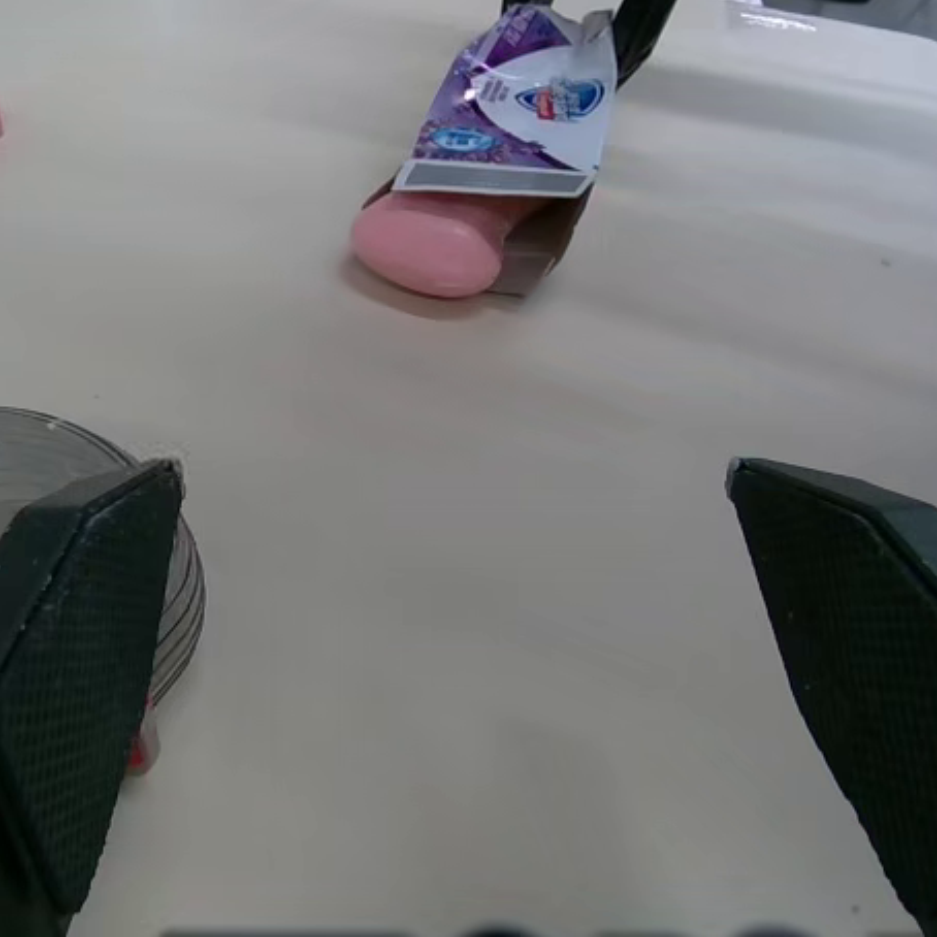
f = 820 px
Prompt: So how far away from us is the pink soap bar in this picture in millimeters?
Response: 241 millimetres.

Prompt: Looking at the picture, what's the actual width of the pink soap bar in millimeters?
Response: 31 millimetres.

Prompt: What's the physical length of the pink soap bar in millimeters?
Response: 47 millimetres.

